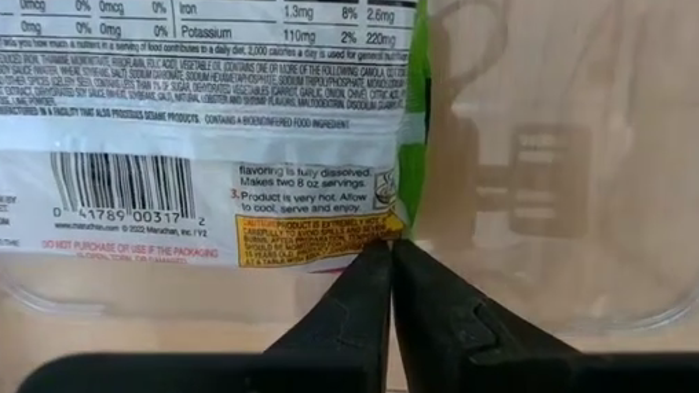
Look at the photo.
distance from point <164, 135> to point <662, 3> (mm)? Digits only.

123

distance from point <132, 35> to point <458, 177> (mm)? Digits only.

88

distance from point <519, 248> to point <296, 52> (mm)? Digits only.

85

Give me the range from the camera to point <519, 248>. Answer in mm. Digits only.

130

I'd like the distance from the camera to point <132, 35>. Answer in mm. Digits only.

90

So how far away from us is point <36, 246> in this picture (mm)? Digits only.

107

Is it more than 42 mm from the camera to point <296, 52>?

yep

